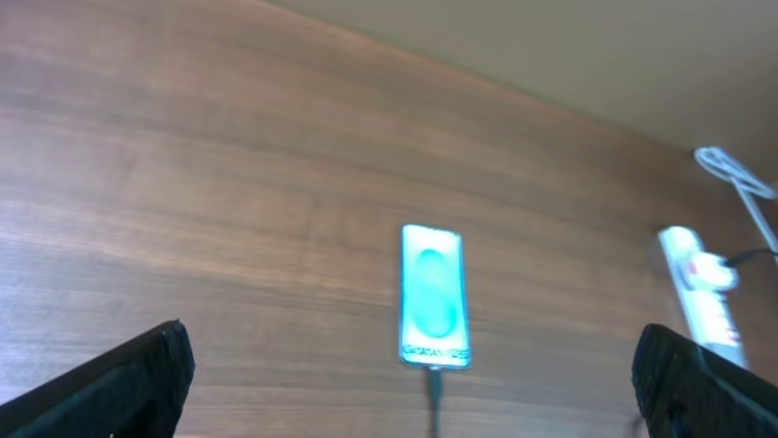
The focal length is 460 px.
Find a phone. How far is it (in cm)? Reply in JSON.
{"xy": [434, 288], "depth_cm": 46.8}
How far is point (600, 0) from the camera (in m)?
0.606
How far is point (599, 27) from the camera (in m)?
0.642
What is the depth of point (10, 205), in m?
0.351
